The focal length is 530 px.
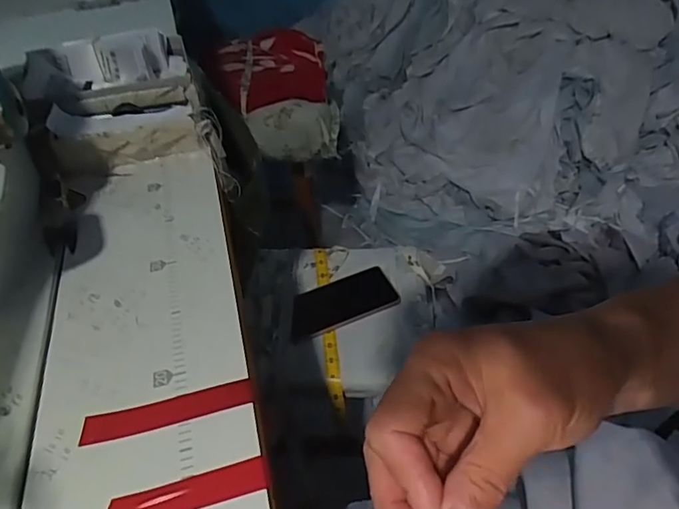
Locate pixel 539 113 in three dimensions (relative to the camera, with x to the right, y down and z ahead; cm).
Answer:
(62.6, -44.1, 165.1)

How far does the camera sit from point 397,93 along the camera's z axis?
5.956 feet

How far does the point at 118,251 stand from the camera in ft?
1.304

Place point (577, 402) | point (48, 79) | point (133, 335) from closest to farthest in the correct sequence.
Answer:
point (577, 402), point (133, 335), point (48, 79)

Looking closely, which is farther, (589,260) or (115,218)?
(589,260)

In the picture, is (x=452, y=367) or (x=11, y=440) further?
(x=11, y=440)

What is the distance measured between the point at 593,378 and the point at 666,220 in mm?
1524

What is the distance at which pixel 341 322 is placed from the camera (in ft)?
2.420

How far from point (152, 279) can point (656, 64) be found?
5.953ft

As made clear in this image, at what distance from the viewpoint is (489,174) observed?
61.56 inches

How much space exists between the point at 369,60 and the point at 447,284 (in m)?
0.878

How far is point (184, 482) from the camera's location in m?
0.267

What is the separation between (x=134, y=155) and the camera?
1.564 ft

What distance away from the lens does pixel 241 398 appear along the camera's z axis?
299 millimetres

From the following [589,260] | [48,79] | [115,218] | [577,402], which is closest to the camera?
[577,402]

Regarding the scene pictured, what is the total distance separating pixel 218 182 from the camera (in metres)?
0.464

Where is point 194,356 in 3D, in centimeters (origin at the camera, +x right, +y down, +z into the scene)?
(-8.9, 6.3, 32.3)

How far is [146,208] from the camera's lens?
1.428 feet

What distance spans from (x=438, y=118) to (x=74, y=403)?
5.003 feet

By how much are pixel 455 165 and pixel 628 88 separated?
1.881ft

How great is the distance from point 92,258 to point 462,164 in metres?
1.365

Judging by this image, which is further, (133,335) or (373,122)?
(373,122)

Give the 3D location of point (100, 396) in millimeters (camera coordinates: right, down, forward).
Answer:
(-139, 82, 305)
